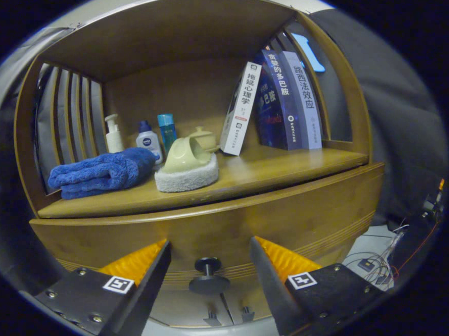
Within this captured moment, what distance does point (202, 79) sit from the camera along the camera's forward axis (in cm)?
45.0

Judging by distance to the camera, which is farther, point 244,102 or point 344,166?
point 244,102

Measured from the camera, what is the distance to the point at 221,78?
45.8 centimetres

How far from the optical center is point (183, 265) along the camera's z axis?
137mm

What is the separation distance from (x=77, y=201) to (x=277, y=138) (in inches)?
15.73

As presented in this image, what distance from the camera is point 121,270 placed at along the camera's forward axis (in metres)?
0.071

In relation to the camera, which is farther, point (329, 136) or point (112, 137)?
point (112, 137)

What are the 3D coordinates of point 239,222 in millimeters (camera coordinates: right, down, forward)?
(14, 54, 138)

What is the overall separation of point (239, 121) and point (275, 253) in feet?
0.920

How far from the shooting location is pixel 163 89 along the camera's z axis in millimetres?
437

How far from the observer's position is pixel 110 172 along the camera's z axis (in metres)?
0.187

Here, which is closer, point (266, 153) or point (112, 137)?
point (266, 153)

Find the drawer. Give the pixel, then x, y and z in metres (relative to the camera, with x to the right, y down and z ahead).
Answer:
(237, 227), at (0.012, 0.060, 0.138)

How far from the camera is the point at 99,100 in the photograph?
0.378 meters

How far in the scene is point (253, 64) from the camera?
11.84 inches

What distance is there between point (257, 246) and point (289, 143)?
25.3 centimetres

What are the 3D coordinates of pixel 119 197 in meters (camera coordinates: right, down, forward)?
(-0.125, 0.040, 0.168)

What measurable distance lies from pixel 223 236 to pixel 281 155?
19.2 centimetres
